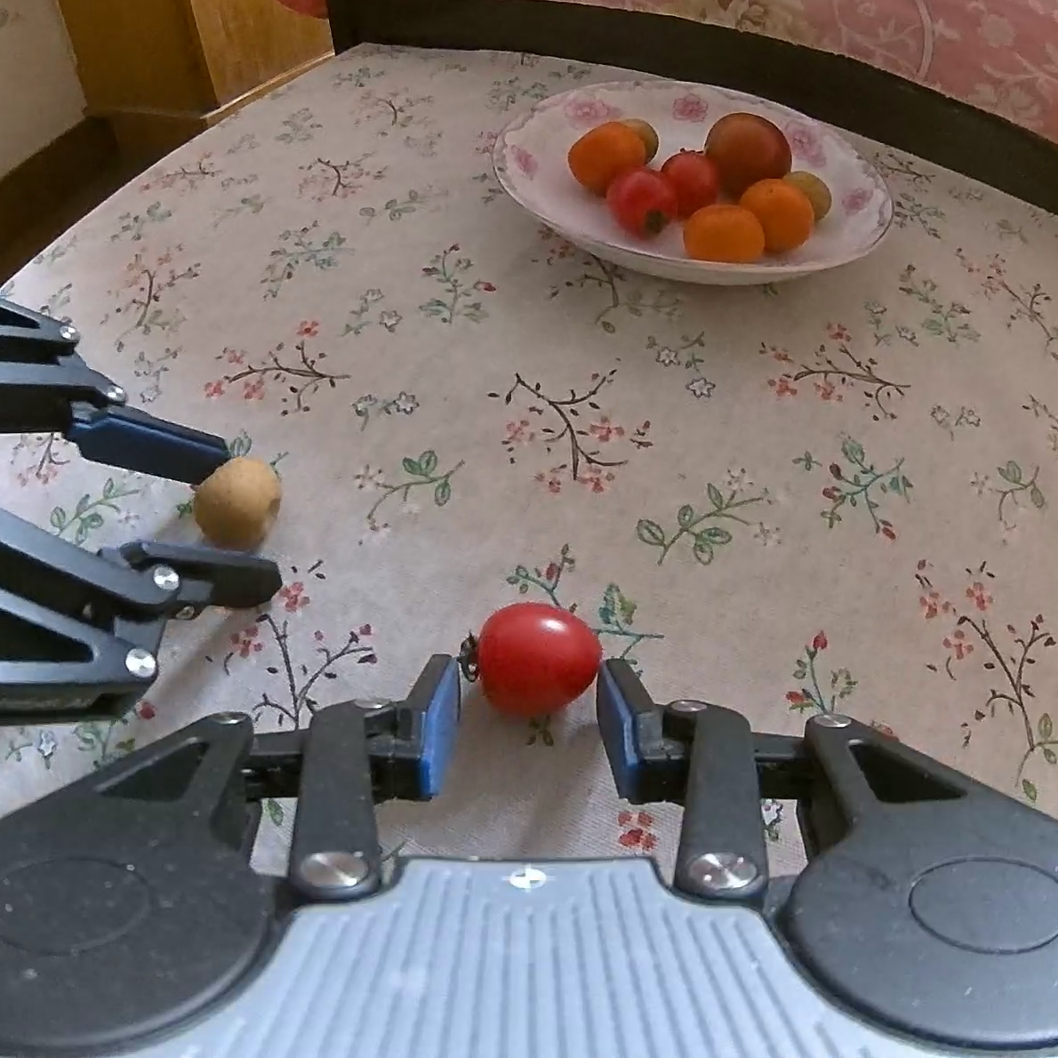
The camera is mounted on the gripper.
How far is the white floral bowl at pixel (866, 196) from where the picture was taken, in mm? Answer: 249 mm
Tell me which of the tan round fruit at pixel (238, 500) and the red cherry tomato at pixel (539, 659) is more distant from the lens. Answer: The tan round fruit
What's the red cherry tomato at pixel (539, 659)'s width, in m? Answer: 0.026 m
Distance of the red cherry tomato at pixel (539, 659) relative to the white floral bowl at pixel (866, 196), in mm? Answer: 260 mm
